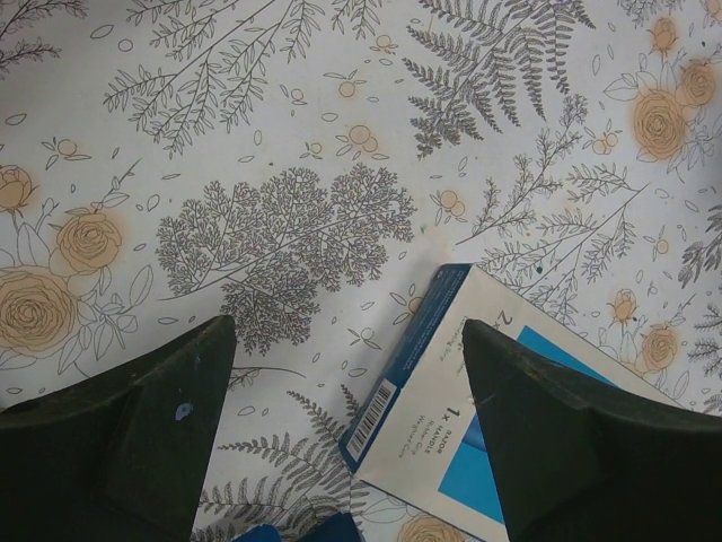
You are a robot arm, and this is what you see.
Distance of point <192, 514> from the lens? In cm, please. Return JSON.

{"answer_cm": 11.4}

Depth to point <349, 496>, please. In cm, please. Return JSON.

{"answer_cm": 23.5}

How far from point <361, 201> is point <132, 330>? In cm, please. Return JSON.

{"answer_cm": 13.0}

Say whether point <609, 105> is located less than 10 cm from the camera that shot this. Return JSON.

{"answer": false}

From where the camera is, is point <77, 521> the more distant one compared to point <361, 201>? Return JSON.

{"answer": false}

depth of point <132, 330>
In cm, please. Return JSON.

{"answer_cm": 21.0}

